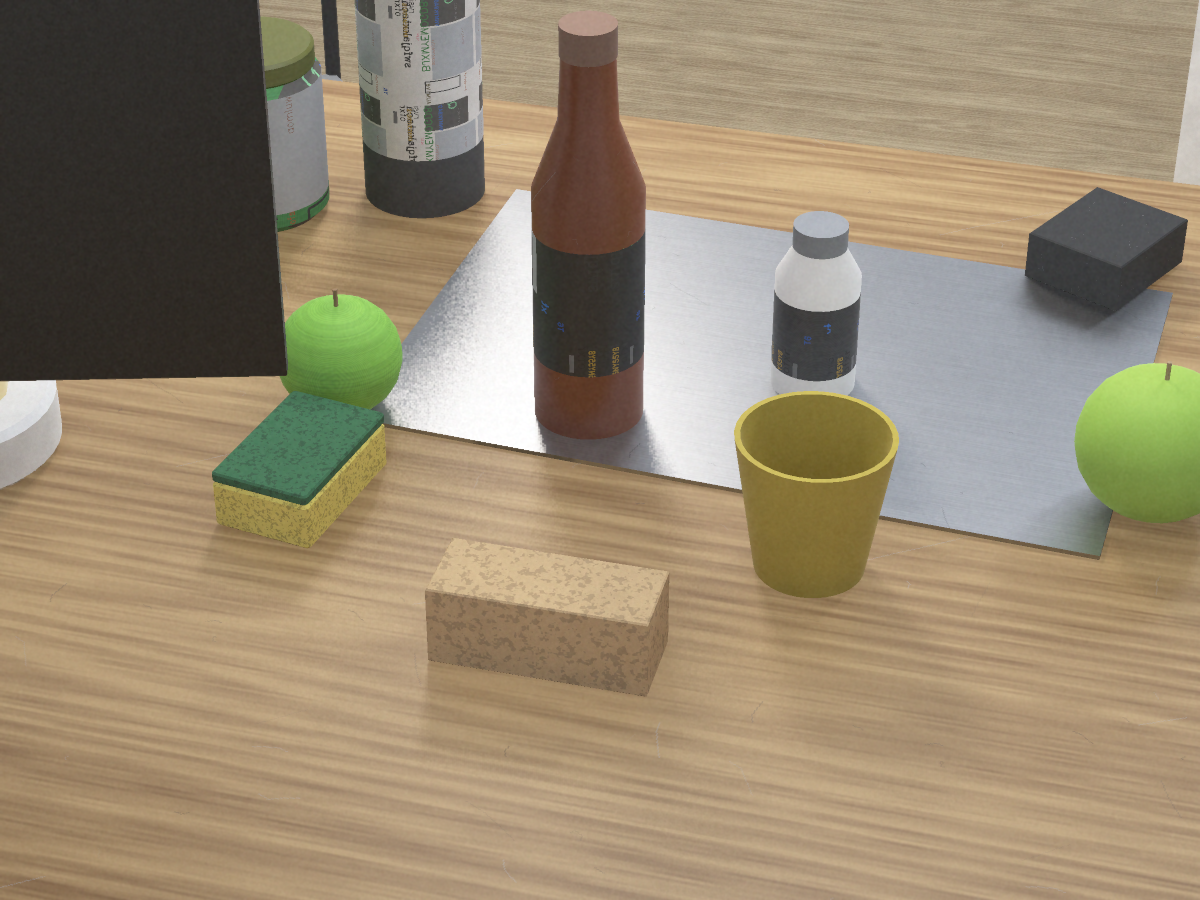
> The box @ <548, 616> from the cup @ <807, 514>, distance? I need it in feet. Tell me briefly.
It comes to 0.5 ft.
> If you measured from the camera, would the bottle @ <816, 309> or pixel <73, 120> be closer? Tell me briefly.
Pixel <73, 120> is in front.
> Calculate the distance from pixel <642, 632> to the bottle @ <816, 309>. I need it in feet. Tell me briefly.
Straight line: 0.9 ft.
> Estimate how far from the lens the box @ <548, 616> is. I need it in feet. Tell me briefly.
It's roughly 3.9 ft from the lens.
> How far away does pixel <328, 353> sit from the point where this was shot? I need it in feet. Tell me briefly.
4.5 ft or so.
